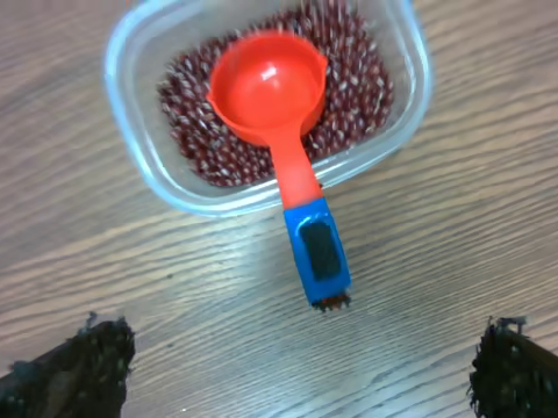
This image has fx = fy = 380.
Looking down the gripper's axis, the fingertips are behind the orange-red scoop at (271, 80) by 166 millimeters.
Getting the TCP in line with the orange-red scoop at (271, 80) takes 23 millimeters to the left and 46 millimeters up.
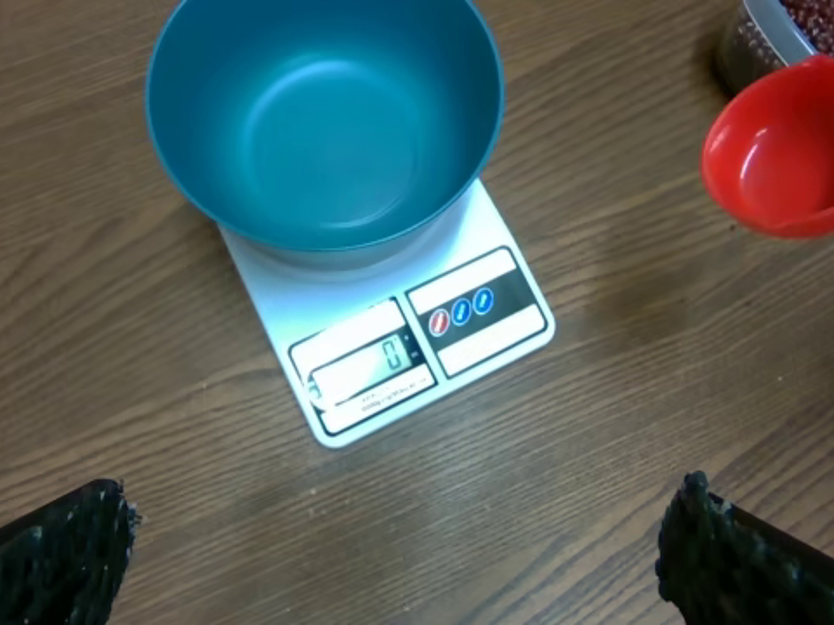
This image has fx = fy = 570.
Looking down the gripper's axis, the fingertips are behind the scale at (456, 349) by 209 millimeters.
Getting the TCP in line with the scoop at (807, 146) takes 158 millimeters to the right and 35 millimeters up.
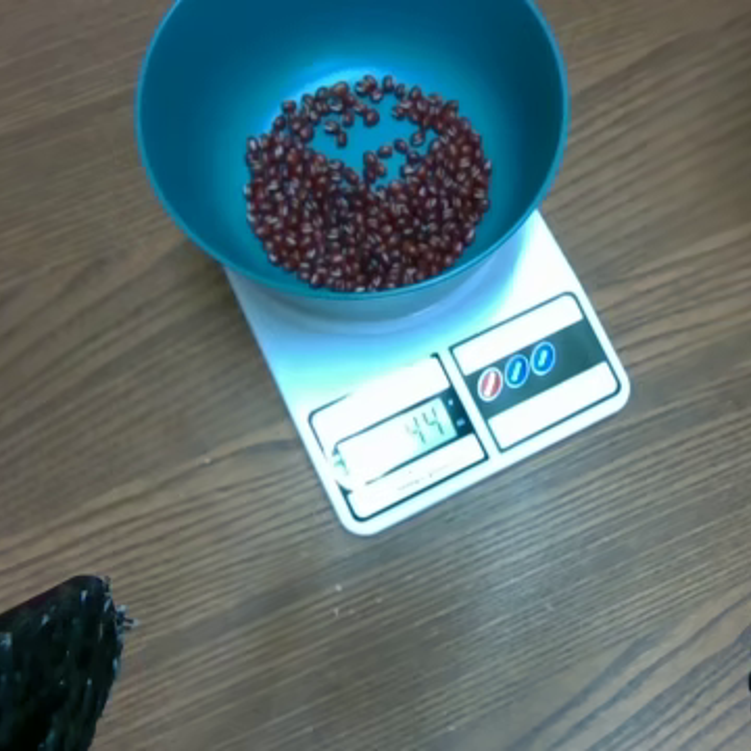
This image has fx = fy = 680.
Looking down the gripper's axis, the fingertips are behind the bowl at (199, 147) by 235 millimeters.
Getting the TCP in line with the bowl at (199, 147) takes 108 millimeters to the left and 33 millimeters up.
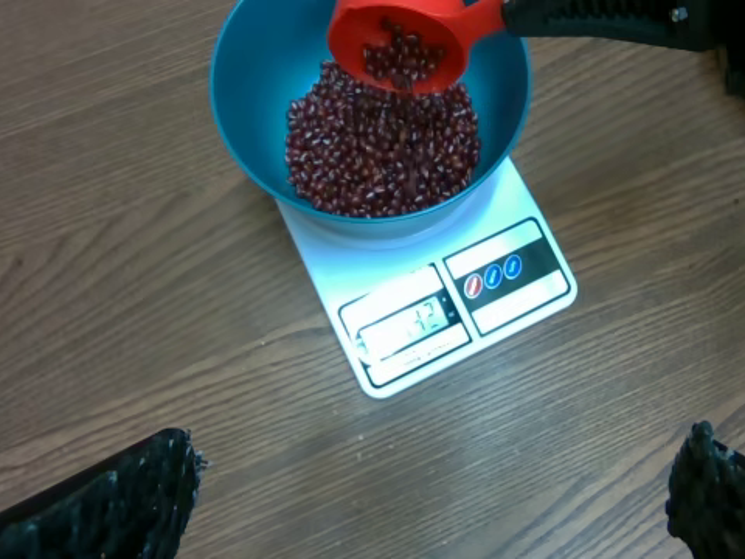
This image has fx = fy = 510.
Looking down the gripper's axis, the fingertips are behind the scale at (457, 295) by 212 millimeters.
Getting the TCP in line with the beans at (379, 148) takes 38 millimeters to the left and 10 millimeters up.
